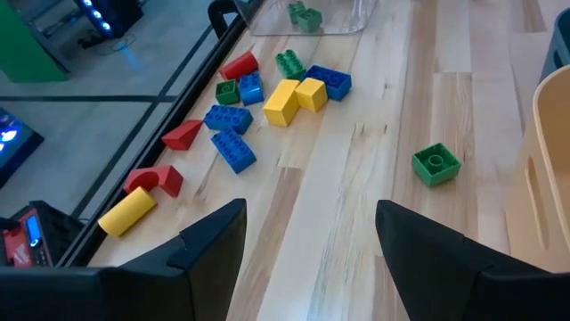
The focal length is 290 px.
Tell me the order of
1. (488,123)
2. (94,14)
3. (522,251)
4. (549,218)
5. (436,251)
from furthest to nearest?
1. (94,14)
2. (488,123)
3. (522,251)
4. (549,218)
5. (436,251)

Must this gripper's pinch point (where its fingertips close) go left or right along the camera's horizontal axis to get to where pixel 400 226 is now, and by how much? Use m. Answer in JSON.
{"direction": "right", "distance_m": 0.024}

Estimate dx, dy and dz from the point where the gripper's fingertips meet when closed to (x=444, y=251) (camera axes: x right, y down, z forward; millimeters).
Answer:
(27, 2, -43)

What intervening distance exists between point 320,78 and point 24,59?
11.539 feet

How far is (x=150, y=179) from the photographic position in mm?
372

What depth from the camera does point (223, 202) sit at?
0.34 metres

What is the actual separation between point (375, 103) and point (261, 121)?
0.512 ft

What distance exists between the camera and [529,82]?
0.33 metres

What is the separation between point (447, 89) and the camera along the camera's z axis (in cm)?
35.7

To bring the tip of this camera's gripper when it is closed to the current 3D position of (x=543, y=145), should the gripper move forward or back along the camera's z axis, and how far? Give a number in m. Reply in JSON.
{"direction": "forward", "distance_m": 0.048}

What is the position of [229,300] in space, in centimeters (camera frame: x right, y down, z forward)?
(-1.7, 4.0, 8.4)

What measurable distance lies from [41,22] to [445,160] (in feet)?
12.78

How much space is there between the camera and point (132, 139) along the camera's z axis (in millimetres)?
1916

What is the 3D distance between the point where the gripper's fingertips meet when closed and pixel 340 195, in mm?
204

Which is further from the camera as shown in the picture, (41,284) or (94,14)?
(94,14)

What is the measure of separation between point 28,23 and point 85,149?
1447 mm

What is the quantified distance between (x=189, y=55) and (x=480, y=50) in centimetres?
241.5

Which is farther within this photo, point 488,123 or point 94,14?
point 94,14

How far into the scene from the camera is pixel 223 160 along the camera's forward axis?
0.38 m

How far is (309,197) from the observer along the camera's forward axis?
315mm

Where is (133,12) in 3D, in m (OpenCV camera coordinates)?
(-1.694, -1.645, 3.130)

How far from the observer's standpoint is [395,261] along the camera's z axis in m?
0.09

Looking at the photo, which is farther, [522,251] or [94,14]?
[94,14]

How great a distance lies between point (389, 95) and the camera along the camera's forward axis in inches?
14.81

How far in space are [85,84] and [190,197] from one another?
290.7cm

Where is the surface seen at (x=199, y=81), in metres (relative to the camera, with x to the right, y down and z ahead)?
(-0.150, -0.138, 0.488)

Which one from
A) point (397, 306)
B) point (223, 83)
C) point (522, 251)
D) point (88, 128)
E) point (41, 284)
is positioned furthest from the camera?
point (88, 128)
